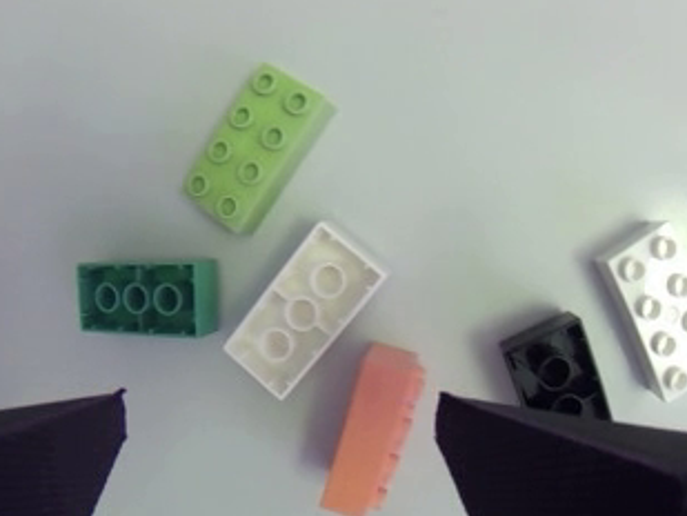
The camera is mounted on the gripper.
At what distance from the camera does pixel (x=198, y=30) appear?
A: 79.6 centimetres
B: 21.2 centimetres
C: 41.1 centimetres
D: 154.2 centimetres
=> B
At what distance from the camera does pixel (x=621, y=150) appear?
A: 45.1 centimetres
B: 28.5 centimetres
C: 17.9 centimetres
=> C
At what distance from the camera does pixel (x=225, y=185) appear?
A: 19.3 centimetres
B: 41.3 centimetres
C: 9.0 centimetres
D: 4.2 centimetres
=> A
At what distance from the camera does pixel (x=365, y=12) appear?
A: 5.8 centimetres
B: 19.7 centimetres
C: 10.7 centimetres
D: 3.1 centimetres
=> B
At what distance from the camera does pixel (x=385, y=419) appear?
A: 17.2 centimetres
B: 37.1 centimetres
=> A
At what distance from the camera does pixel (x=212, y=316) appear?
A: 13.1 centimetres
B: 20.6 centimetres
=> B
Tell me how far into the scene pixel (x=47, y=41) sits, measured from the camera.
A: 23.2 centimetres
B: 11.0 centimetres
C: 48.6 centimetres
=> A
